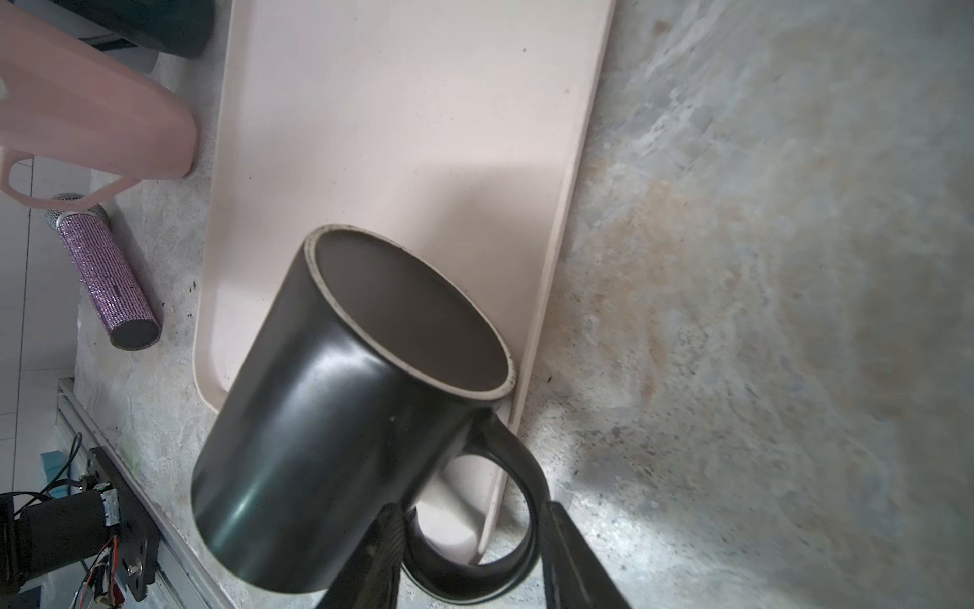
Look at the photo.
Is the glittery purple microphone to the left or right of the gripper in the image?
left

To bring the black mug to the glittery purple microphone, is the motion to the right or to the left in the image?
left

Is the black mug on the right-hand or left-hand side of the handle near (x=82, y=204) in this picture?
right

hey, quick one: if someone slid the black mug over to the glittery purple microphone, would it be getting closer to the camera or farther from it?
farther

